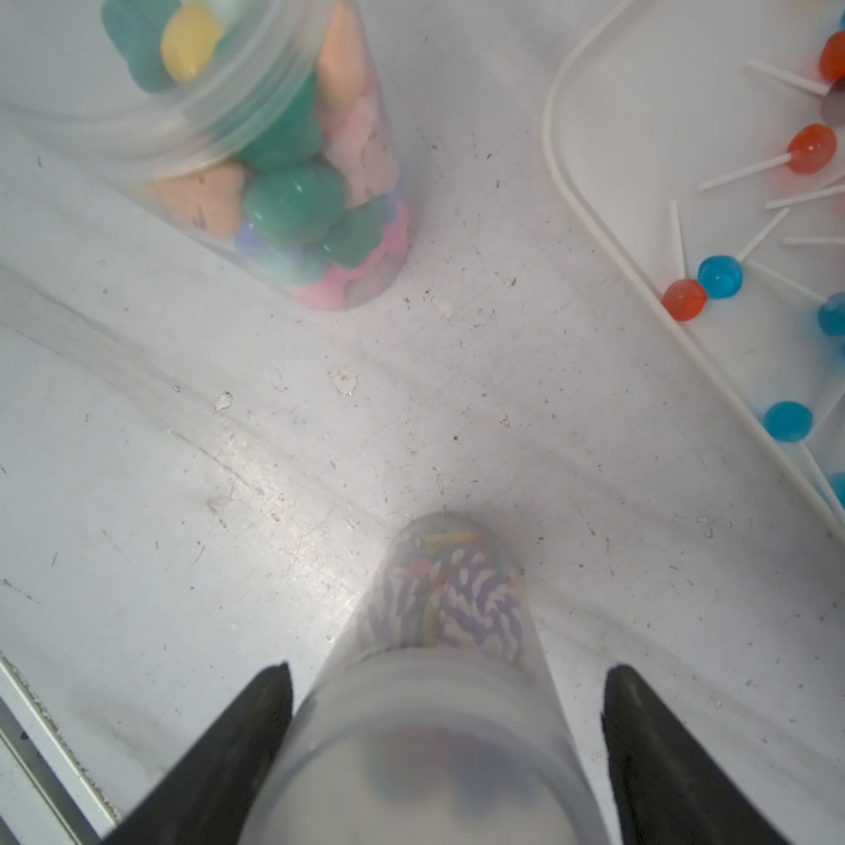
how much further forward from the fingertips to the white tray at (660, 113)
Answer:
Around 13.9cm
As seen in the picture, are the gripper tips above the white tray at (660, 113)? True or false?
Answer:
False
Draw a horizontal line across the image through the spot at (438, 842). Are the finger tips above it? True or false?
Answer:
True
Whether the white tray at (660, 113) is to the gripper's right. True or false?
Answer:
True
